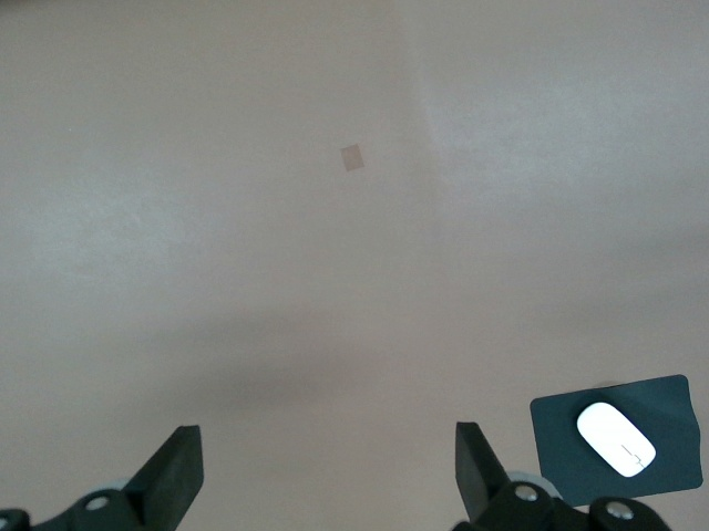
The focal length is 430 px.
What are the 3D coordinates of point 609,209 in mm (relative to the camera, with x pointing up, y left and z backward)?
(76, -316, -534)

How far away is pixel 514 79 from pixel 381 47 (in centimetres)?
16.8

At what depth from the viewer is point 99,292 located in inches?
22.69

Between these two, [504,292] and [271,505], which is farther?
[271,505]

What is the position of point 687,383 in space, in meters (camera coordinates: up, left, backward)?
(-0.147, -0.427, -0.552)

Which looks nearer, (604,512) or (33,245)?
(604,512)

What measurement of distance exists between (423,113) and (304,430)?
44.6 cm

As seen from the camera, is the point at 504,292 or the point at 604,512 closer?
the point at 604,512

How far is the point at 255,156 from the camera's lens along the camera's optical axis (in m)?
0.548

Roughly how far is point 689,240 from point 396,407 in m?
0.429

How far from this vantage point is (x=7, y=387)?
1.961 ft

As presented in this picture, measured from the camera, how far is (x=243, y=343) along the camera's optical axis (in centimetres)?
57.5

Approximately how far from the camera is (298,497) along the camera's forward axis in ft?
1.951

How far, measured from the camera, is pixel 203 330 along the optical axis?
0.575 m

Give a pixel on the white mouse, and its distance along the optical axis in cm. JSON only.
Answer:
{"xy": [617, 439], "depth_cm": 54.7}

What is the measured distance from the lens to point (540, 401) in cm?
56.4

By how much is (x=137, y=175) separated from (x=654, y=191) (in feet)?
2.154

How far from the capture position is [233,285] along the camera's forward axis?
0.567 meters
